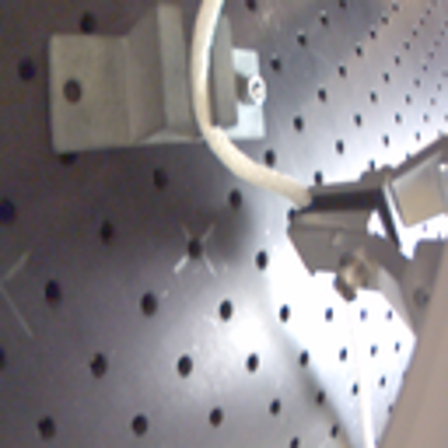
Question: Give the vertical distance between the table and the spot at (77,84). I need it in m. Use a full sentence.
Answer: The spot at (77,84) is 0.000 m above the table.

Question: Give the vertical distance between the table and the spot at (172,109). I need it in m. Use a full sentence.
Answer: Measured up from the table, the spot at (172,109) is at 0.028 m.

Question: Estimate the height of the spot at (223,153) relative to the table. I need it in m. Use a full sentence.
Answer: Relative to the table, the height of the spot at (223,153) is 0.019 m.

